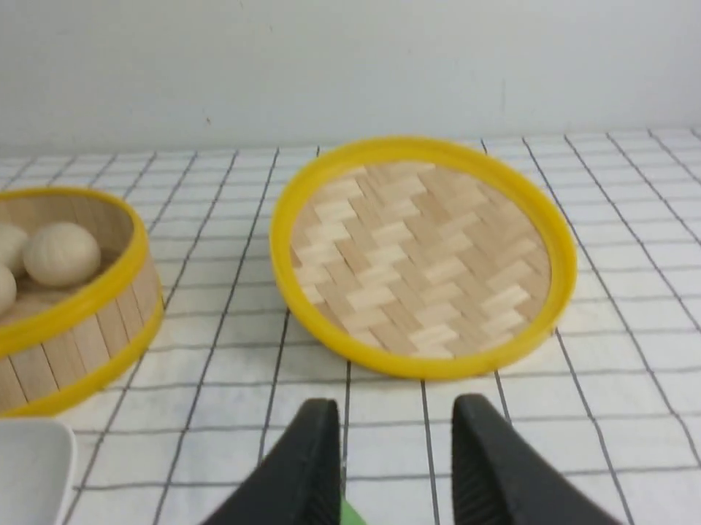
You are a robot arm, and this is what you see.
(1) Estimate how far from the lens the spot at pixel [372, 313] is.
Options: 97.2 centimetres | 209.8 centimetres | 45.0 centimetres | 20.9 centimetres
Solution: 45.0 centimetres
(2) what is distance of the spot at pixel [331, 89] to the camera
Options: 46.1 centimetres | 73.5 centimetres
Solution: 73.5 centimetres
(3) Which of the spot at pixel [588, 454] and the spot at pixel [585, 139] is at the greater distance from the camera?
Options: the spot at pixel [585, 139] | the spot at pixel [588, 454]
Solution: the spot at pixel [585, 139]
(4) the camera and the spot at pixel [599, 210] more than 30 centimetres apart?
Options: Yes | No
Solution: Yes
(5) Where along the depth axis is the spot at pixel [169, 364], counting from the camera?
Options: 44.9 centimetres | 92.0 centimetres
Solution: 44.9 centimetres
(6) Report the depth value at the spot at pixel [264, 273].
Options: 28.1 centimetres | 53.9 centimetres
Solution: 53.9 centimetres
